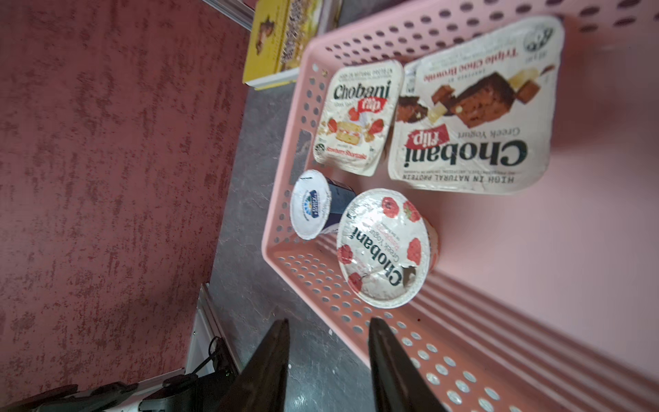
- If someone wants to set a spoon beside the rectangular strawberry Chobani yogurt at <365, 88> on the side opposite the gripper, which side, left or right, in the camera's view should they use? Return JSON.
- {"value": "right"}
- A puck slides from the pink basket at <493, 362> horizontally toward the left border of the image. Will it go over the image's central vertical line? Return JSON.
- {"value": "yes"}
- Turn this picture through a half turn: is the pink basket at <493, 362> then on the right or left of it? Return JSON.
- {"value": "left"}
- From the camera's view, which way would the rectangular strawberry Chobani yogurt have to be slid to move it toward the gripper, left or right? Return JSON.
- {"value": "left"}
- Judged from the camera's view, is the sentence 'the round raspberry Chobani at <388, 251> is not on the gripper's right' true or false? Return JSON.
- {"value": "false"}
